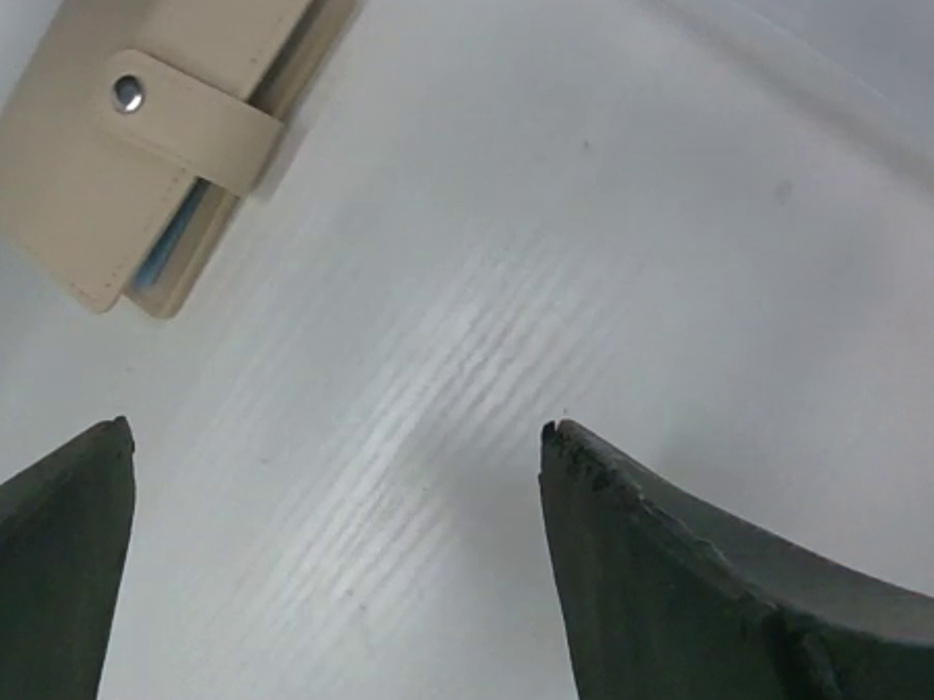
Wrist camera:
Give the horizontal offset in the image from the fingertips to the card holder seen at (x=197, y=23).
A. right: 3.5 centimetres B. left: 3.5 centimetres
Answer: B
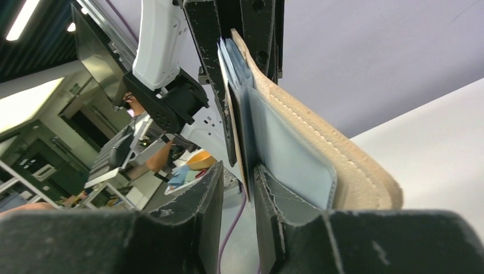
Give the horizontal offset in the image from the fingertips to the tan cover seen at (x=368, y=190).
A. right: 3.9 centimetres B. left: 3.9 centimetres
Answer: A
